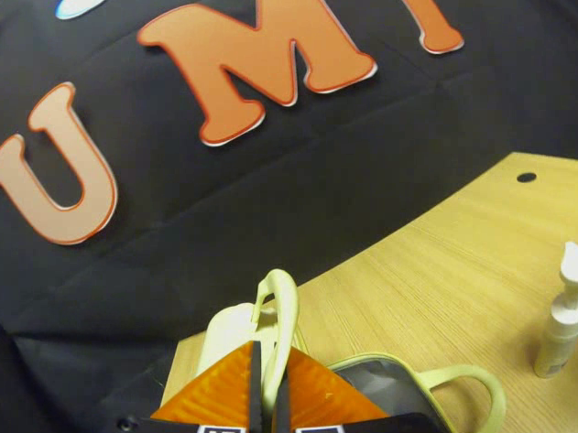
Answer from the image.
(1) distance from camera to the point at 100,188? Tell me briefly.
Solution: Roughly 494 millimetres.
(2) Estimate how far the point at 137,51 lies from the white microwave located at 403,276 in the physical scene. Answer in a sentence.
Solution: I can't answer that: there isn't a white microwave in the photo.
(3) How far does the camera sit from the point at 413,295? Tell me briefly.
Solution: Somewhere near 492 millimetres.
